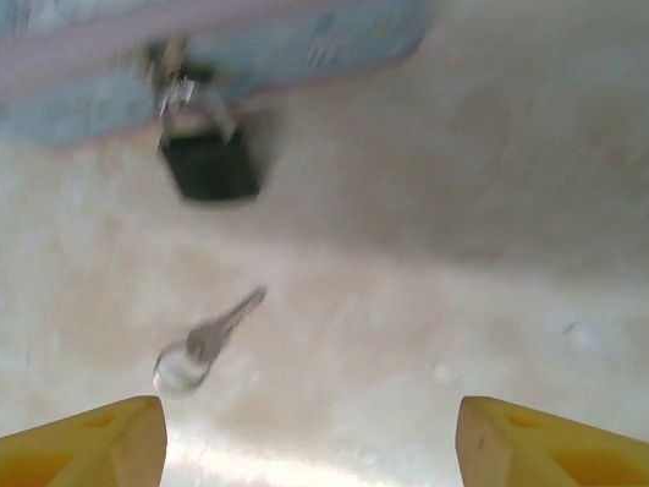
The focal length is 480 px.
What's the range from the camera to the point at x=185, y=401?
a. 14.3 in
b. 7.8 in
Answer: b. 7.8 in
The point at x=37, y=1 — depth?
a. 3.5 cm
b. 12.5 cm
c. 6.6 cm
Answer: b. 12.5 cm
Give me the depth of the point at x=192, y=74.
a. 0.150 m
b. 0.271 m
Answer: a. 0.150 m
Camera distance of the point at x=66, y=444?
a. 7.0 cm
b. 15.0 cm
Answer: a. 7.0 cm
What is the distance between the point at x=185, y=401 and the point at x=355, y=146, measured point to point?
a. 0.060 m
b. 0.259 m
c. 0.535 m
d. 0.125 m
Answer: d. 0.125 m
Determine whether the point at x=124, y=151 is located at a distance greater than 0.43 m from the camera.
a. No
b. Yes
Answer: a. No
